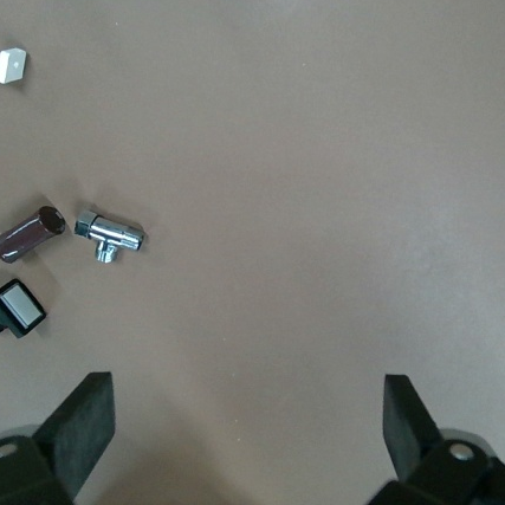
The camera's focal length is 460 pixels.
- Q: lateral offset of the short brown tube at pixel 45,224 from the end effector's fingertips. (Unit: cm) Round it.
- Looks like 20cm to the left.
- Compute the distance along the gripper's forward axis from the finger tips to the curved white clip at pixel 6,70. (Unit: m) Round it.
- 0.22m along the approach axis.
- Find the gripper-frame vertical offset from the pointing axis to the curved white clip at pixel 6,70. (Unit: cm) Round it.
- Go 17cm up.
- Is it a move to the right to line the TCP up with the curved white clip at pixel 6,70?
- no
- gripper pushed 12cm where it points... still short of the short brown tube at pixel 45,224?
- yes
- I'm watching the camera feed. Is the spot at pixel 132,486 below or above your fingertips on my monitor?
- The spot at pixel 132,486 appears below the fingertips in the picture.
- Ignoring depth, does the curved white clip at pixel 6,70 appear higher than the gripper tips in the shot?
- Yes.
